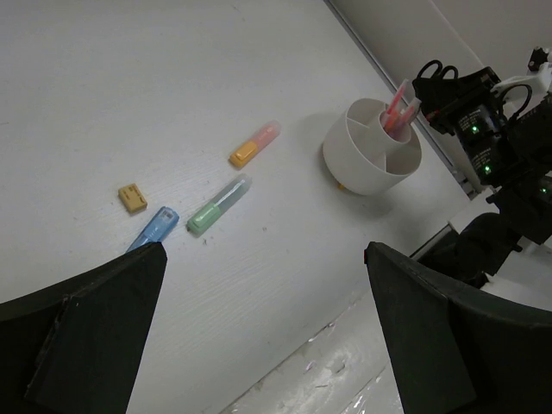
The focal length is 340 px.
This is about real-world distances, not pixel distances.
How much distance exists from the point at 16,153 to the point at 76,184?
7.4 cm

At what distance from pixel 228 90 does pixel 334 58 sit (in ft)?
0.937

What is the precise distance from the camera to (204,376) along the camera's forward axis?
0.382 meters

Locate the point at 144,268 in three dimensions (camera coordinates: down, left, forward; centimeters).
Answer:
(2.2, 5.1, 12.7)

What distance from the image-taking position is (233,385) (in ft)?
1.277

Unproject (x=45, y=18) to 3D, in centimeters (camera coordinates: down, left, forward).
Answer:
(-27.7, 33.4, 47.8)

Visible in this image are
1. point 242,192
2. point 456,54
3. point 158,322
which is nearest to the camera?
point 158,322

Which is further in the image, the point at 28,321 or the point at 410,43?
the point at 410,43

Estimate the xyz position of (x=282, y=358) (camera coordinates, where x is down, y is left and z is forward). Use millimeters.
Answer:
(185, -5, 424)

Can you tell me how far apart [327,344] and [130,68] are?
491mm

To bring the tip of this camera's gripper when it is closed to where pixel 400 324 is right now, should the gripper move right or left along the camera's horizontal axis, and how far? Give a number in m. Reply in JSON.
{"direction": "right", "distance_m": 0.046}

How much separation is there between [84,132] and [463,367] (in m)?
0.487

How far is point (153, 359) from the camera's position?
368mm

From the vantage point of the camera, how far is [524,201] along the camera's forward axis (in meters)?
0.412

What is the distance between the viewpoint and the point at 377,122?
50.8cm

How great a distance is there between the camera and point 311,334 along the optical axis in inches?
17.86

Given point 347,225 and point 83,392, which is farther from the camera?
point 347,225

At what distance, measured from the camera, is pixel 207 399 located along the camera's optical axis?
1.224 feet

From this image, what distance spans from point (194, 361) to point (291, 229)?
0.730 feet

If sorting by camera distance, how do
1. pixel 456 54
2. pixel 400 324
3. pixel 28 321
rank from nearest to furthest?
pixel 28 321 → pixel 400 324 → pixel 456 54

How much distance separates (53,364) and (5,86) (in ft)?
1.600

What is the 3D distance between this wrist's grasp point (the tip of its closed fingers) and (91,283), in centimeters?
7.2

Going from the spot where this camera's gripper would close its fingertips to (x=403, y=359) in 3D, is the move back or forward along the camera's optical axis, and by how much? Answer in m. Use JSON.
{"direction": "back", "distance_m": 0.040}

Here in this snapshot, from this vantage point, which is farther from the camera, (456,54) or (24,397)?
(456,54)

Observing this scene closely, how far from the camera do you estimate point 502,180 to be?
438 mm

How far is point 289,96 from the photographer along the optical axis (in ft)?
2.025

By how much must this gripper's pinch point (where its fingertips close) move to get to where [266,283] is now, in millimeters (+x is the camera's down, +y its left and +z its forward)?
(80, 11, 306)
